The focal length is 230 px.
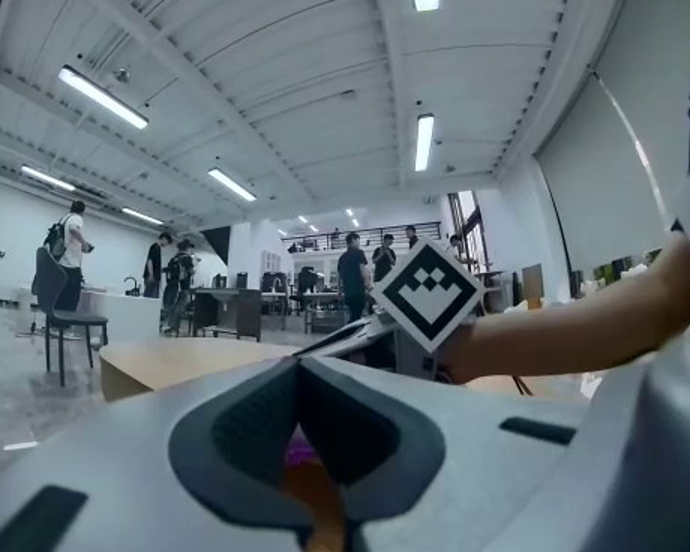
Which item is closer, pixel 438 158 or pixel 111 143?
pixel 111 143

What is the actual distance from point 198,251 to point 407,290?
213.59 inches

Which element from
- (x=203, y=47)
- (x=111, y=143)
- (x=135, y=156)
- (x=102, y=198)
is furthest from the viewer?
(x=102, y=198)

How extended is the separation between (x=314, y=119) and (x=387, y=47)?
1328mm

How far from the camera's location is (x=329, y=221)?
501.8 centimetres

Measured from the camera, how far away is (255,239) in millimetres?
4445

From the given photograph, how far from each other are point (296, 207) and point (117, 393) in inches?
185.90

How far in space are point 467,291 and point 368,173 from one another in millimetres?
4239

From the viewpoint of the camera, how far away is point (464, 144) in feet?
10.428

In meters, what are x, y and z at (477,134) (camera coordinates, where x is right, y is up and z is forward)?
(2.104, 2.044, 2.915)

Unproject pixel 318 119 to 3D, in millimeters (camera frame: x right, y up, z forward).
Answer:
(-267, 2008, 2497)

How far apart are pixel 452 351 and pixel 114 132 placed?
13.807ft

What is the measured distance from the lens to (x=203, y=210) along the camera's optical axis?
4.486 meters

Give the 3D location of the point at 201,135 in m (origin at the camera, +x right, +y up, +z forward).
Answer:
(-1.948, 1.969, 2.389)

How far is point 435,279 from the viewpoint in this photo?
0.174 m

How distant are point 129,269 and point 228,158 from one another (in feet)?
11.699

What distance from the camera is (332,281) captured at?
5.018 metres

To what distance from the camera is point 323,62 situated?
5.523ft

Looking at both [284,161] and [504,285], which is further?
[504,285]

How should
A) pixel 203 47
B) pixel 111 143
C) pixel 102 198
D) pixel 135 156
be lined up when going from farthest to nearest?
pixel 102 198 → pixel 135 156 → pixel 111 143 → pixel 203 47

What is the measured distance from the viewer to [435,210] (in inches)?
223.68

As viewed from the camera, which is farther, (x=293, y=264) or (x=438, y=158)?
(x=293, y=264)

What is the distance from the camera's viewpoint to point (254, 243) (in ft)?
14.530
